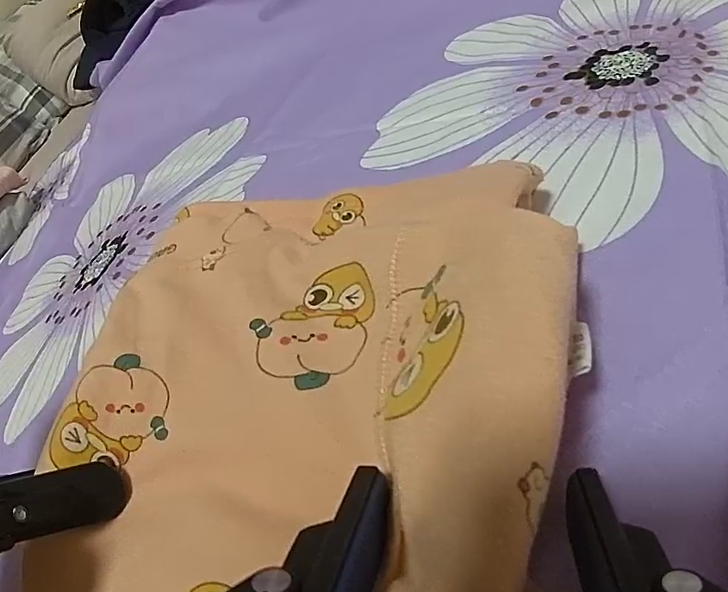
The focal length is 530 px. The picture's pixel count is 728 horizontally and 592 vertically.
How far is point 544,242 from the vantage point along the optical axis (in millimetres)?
132

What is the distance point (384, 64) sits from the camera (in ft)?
1.066

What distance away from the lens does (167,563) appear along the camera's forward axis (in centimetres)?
13.0

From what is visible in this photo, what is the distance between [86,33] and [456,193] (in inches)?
27.12

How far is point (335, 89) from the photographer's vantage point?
12.97 inches

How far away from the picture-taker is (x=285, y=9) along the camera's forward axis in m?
0.447

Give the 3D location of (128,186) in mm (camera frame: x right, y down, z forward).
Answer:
(-195, -90, 396)

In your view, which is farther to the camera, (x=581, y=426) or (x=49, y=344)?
(x=49, y=344)

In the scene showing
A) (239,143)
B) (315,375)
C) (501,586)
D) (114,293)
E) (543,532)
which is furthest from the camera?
(239,143)

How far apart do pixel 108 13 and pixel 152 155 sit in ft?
1.223

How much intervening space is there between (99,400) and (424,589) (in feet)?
0.454

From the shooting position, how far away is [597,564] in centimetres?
7.5

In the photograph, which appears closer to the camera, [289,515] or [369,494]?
[369,494]

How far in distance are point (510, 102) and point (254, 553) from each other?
0.737 feet

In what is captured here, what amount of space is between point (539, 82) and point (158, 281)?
0.203 metres

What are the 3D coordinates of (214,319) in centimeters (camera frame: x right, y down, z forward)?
(-5.5, 0.7, 18.9)

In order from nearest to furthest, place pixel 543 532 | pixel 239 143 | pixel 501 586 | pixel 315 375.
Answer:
pixel 501 586
pixel 543 532
pixel 315 375
pixel 239 143

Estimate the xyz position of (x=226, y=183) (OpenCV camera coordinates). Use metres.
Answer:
(-0.085, -0.068, 0.309)

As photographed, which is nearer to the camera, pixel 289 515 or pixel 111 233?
pixel 289 515

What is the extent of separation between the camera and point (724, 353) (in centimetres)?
12.2

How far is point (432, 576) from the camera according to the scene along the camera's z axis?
88 mm

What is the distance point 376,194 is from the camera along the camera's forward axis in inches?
8.31

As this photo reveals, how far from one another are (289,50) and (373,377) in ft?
1.163
